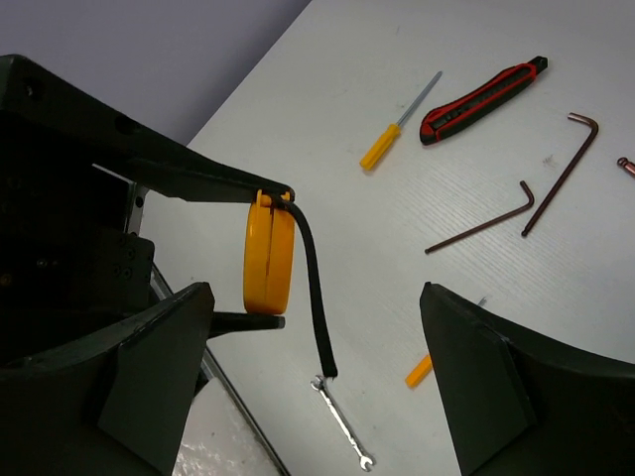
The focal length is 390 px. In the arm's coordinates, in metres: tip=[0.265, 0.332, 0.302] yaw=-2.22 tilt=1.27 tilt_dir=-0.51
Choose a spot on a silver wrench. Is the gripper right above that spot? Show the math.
Silver wrench: at (322, 392)
Going straight down, the gripper lands at: (438, 355)
Gap right in the image ≈ -0.129 m
Gap up in the image ≈ -0.034 m
Image right, in the arm's axes = (cos(yaw), sin(yaw)) = (cos(-2.22), sin(-2.22)) = (-0.605, -0.797)
Image up, in the arm's axes = (-sin(yaw), cos(yaw)) = (0.797, -0.605)
Move = gap right · image right + gap up · image up = -0.129 · (-0.605, -0.797) + (-0.034) · (0.797, -0.605) = (0.051, 0.123) m
Goal = tip + move = (0.265, 0.332) + (0.051, 0.123) = (0.316, 0.455) m
Length of the move = √(0.051² + 0.123²) = 0.133 m
Lined up (within 0.02 m)? 0.133 ≥ 0.02, so no
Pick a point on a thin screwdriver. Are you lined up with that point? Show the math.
Thin screwdriver: at (384, 141)
Going straight down, the gripper lands at: (438, 355)
Gap right in the image ≈ -0.032 m
Gap up in the image ≈ 0.259 m
Image right, in the arm's axes = (cos(yaw), sin(yaw)) = (cos(-2.22), sin(-2.22)) = (-0.605, -0.797)
Image up, in the arm's axes = (-sin(yaw), cos(yaw)) = (0.797, -0.605)
Move = gap right · image right + gap up · image up = -0.032 · (-0.605, -0.797) + 0.259 · (0.797, -0.605) = (0.226, -0.131) m
Goal = tip + move = (0.265, 0.332) + (0.226, -0.131) = (0.491, 0.201) m
Length of the move = √(0.226² + (-0.131)²) = 0.261 m
Lined up (within 0.02 m)? 0.261 ≥ 0.02, so no
